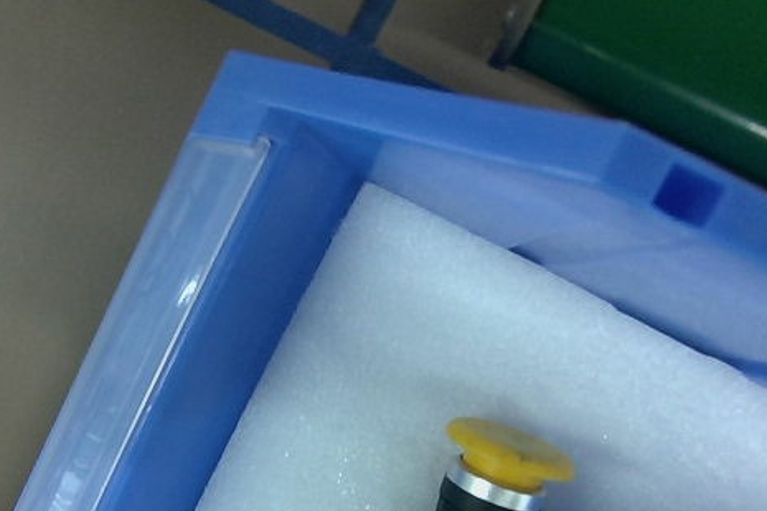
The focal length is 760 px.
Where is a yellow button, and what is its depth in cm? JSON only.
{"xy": [500, 454], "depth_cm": 21.3}
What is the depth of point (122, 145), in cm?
27.3
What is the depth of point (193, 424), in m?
0.23
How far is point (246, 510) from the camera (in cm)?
25.5
